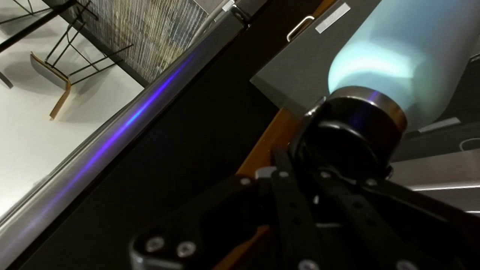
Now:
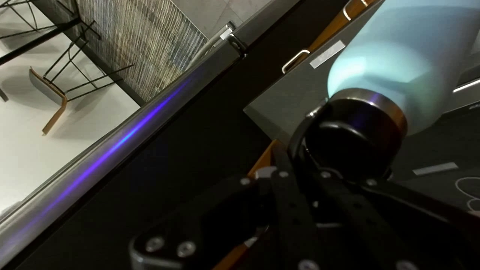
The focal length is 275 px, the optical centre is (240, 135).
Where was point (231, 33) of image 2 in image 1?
[234, 4]
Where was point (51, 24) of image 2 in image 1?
[47, 6]
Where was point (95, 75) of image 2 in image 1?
[95, 57]
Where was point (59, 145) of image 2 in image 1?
[67, 129]
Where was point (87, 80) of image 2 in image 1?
[88, 63]
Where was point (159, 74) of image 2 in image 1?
[160, 53]
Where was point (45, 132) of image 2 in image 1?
[52, 117]
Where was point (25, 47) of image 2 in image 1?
[23, 32]
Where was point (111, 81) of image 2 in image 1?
[112, 62]
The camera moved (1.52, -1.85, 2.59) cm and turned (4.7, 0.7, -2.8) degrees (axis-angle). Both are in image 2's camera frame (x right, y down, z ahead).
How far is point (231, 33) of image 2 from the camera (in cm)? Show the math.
Same point in image 1: (234, 4)
Lens distortion: small
With the camera's turn undone = (234, 4) rotated by (-4.7, -0.7, 2.8) degrees = (237, 30)
Parallax in x = 237 - 231 = 6 px, too small to triangulate
Estimated depth ~ 82.4 cm
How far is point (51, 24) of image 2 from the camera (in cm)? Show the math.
Same point in image 1: (47, 6)
Lens distortion: small
With the camera's turn undone = (47, 6) rotated by (-4.7, -0.7, 2.8) degrees = (55, 23)
Parallax in x = 55 - 51 = 4 px, too small to triangulate
Estimated depth ~ 278.0 cm
